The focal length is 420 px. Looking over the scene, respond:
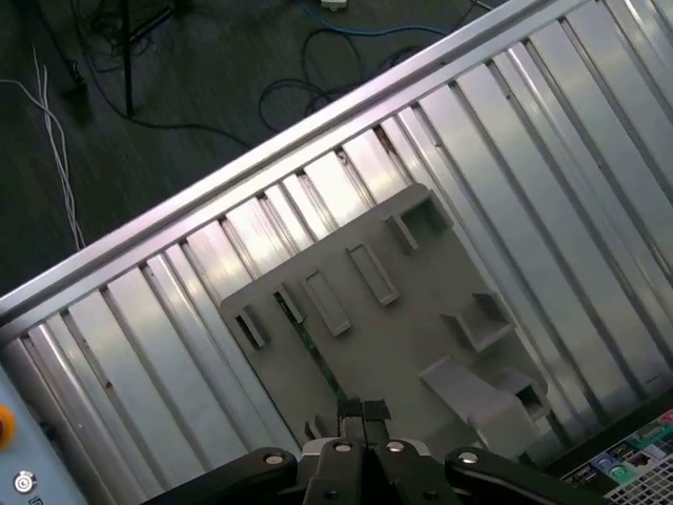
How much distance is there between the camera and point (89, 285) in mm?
359

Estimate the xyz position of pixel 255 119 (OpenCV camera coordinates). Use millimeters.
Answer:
(-231, -403, 1204)

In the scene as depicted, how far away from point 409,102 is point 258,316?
0.757ft

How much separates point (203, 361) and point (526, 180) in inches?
12.86

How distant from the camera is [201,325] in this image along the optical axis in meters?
0.361

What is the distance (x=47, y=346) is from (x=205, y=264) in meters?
0.154

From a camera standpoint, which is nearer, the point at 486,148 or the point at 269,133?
the point at 486,148

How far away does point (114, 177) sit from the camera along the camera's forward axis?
1.190 meters

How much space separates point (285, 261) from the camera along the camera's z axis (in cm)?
35.6

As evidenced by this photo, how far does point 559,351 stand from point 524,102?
22.5 centimetres

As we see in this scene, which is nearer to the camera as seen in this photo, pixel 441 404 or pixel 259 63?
pixel 441 404

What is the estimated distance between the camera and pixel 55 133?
47.04 inches

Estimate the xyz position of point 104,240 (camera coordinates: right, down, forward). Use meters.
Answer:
(-0.200, -0.016, 0.360)

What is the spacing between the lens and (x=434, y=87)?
373mm

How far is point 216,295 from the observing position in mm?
366

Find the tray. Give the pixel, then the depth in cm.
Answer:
(426, 300), 35.7 cm

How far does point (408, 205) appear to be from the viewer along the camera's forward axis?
12.68 inches
